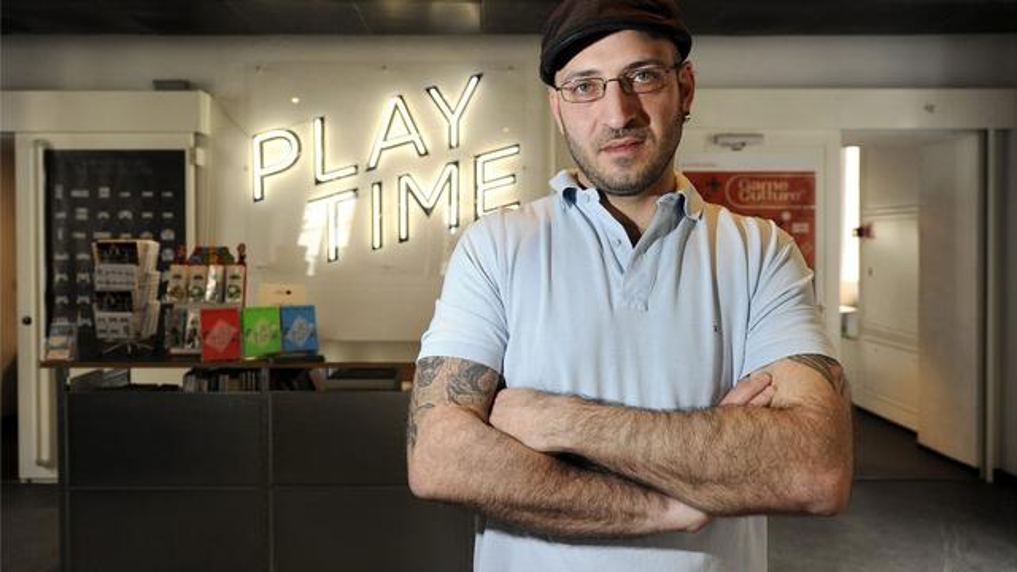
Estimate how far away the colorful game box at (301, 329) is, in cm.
350.2
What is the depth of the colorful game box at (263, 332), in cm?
341.0
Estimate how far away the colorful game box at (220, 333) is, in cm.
338.9
